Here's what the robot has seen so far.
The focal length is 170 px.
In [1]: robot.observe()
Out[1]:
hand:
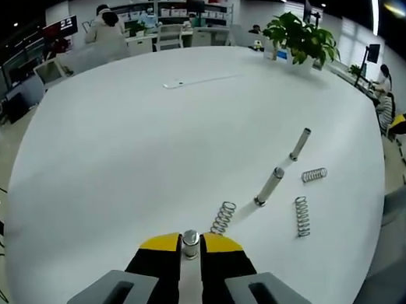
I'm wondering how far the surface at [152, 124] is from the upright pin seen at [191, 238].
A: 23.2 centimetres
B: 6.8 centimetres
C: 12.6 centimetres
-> A
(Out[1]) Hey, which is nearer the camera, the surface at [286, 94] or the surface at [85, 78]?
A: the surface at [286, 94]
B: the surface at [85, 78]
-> A
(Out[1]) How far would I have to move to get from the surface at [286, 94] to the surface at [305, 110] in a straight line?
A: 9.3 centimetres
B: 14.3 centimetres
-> A
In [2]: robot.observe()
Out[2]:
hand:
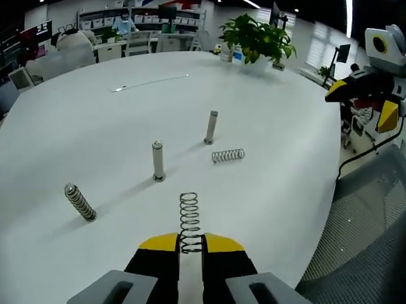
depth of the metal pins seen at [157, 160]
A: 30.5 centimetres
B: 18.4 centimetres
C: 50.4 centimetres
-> B
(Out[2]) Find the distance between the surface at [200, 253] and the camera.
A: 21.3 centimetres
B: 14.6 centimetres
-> B
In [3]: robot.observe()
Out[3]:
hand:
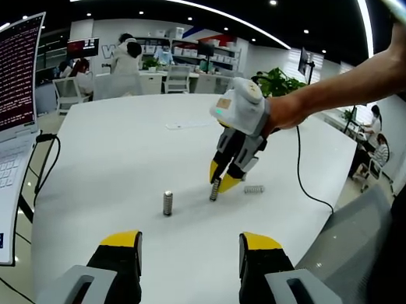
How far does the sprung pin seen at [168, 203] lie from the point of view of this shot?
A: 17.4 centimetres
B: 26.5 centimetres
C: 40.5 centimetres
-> B
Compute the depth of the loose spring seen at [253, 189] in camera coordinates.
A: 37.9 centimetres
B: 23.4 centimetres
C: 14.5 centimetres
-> A
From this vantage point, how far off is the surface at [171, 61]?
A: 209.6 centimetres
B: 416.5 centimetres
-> B
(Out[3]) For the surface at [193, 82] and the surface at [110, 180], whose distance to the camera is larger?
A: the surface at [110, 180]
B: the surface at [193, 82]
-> B
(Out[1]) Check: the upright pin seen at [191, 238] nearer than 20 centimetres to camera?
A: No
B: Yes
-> B
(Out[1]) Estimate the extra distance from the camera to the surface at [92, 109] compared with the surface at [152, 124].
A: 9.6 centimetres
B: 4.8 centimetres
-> B
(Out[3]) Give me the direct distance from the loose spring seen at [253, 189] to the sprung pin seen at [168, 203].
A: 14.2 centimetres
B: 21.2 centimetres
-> B
